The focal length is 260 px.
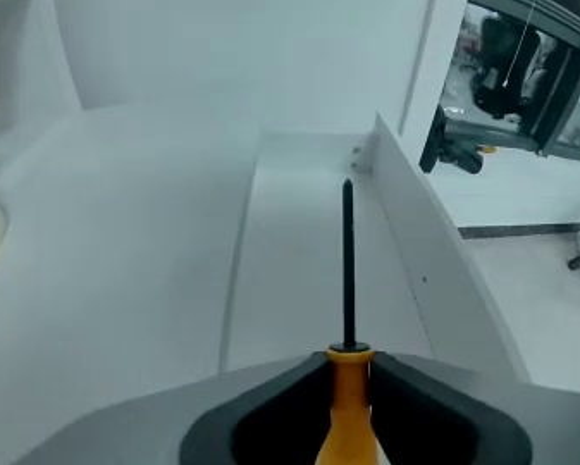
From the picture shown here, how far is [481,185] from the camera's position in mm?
848

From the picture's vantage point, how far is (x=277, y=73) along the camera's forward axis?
624mm

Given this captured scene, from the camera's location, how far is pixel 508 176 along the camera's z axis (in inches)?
33.87

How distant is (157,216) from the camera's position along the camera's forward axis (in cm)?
21.0

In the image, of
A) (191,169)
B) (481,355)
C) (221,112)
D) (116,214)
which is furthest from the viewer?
(221,112)

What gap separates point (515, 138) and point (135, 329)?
5.221ft

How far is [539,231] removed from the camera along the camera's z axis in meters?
1.047

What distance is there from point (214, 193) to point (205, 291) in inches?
3.83

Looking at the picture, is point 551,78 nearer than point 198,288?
No

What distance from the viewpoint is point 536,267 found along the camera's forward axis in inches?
36.84

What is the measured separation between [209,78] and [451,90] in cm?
97.8

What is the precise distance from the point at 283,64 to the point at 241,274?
1.849 ft

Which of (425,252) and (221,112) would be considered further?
(221,112)

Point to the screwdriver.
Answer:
[350,446]

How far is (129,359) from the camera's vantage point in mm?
132

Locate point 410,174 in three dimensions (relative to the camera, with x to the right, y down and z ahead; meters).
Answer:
(0.148, -0.073, 0.295)

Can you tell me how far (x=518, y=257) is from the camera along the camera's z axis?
0.985 metres

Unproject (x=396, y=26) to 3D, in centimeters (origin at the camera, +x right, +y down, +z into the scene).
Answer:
(24.6, -52.6, 51.3)
